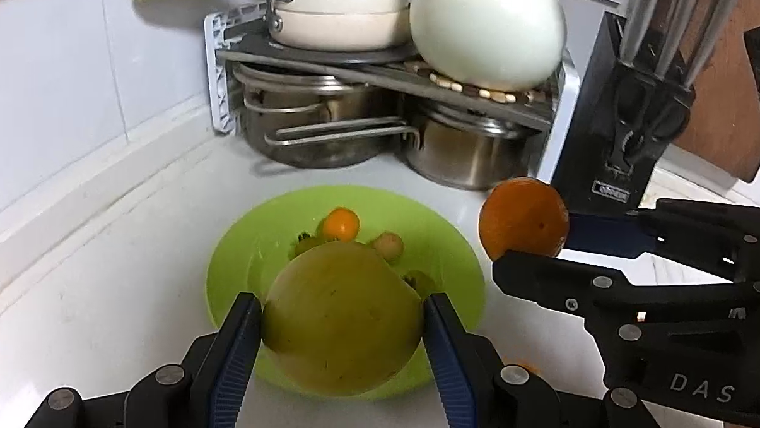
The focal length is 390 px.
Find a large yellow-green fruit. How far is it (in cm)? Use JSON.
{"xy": [343, 320], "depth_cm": 10.1}
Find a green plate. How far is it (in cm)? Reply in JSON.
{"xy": [447, 254], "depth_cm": 32.6}
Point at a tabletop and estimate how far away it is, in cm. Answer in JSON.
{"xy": [62, 279], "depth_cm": 28.9}
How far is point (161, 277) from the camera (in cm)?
30.7
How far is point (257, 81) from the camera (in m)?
0.39
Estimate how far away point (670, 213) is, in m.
0.13
